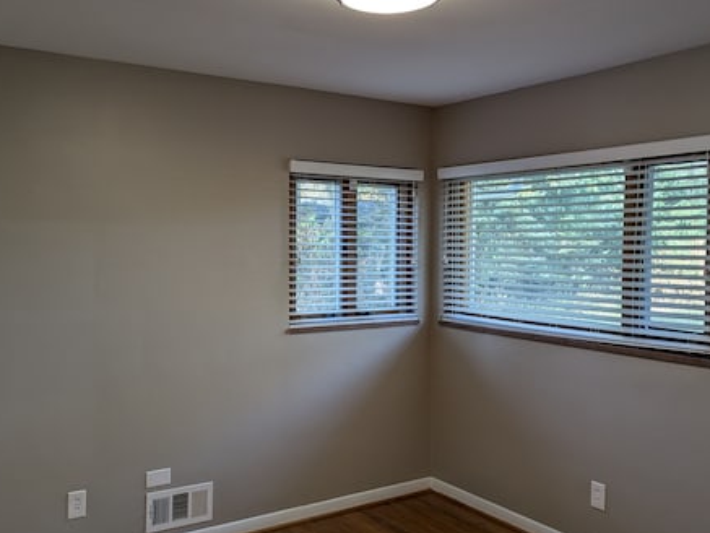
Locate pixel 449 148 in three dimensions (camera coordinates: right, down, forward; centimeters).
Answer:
(58, -72, 430)

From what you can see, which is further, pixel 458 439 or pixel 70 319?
pixel 458 439

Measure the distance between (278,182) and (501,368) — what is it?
5.33 feet

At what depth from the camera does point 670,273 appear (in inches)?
123

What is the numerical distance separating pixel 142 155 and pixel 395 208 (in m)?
1.60

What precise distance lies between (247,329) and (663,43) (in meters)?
2.39

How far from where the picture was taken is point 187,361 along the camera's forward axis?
140 inches

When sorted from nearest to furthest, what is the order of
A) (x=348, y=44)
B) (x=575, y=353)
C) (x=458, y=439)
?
(x=348, y=44) < (x=575, y=353) < (x=458, y=439)

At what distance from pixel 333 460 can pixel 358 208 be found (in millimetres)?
1483

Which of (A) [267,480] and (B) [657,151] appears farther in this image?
(A) [267,480]

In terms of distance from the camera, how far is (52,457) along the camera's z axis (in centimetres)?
320

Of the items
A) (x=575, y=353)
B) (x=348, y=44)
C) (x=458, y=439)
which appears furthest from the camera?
(x=458, y=439)

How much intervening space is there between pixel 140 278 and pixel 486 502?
2345 mm

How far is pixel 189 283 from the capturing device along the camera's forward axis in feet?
11.6

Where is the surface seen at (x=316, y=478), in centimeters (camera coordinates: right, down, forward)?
(-22, 122, 402)

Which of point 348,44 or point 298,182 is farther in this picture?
point 298,182

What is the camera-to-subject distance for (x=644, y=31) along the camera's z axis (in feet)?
9.06

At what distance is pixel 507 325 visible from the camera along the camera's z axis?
13.0 ft

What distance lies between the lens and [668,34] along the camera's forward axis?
2807 mm

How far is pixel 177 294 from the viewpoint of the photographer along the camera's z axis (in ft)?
11.5

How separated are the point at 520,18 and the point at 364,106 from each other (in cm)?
161

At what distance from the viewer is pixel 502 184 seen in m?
3.97

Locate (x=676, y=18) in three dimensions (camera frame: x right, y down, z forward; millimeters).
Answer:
(1195, -921, 2602)
